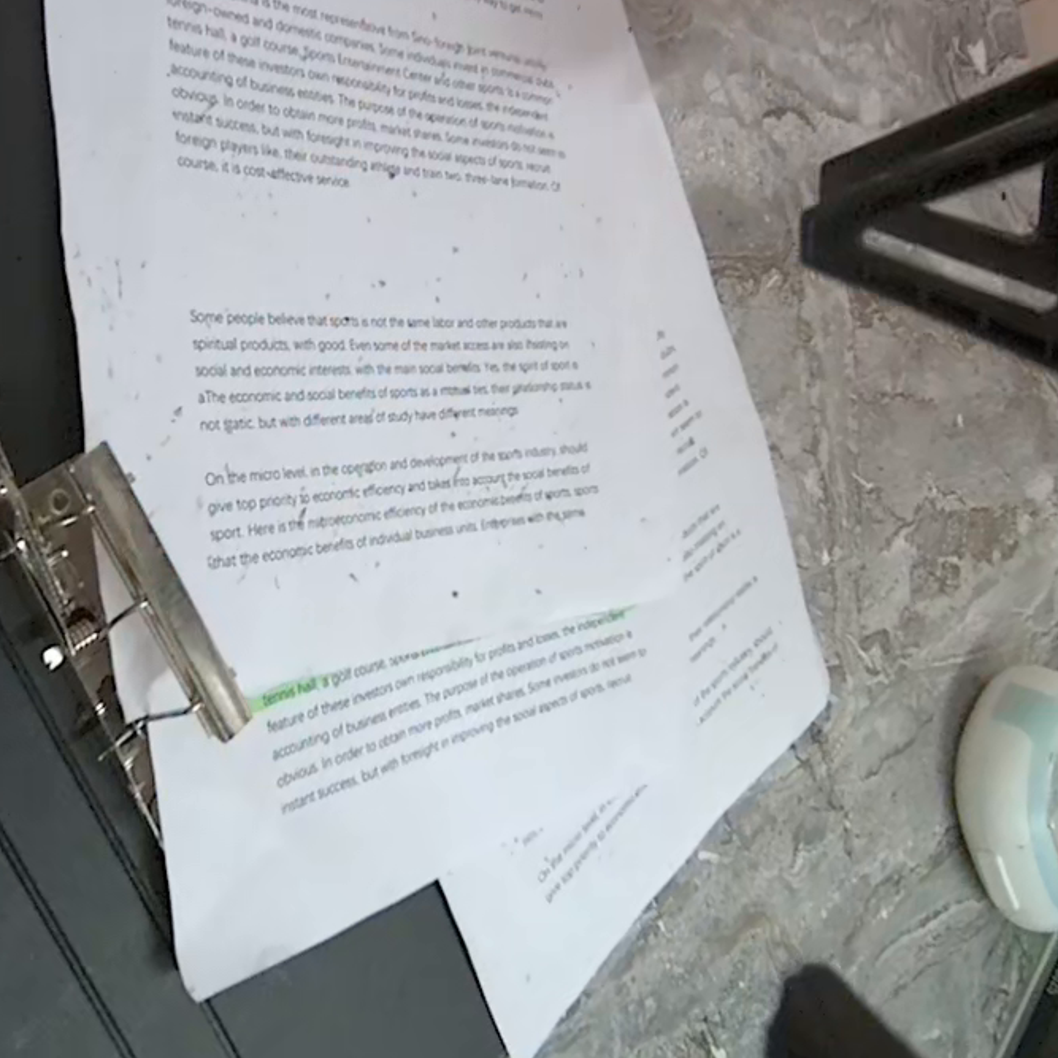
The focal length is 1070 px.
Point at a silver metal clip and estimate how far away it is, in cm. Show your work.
Location: (65, 517)
Edge pixels: (35, 594), (153, 529)
Apparent span = sqrt((153 - 35)**2 + (594 - 529)**2) = 135 px
Real span ~ 2.9 cm
Distance from the camera = focal length * real span / apparent span = 1070 * 2.9 / 135 = 23.0 cm
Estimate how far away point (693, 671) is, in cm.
37.8
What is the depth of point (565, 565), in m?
0.344
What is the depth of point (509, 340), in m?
0.337
